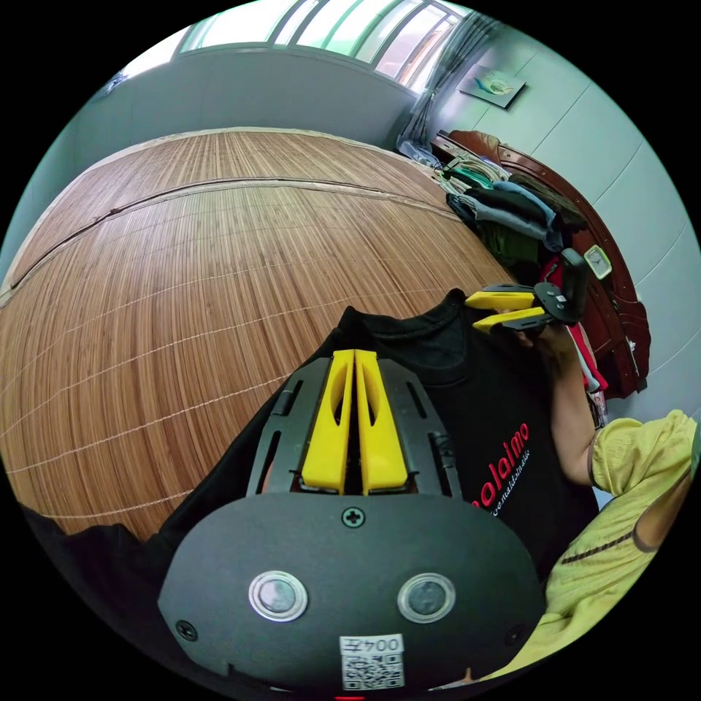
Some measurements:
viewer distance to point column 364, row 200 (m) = 0.446
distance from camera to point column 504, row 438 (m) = 0.271
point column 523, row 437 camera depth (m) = 0.293
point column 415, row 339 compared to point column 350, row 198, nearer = point column 415, row 339
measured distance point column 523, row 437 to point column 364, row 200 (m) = 0.648
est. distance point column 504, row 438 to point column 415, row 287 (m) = 0.304
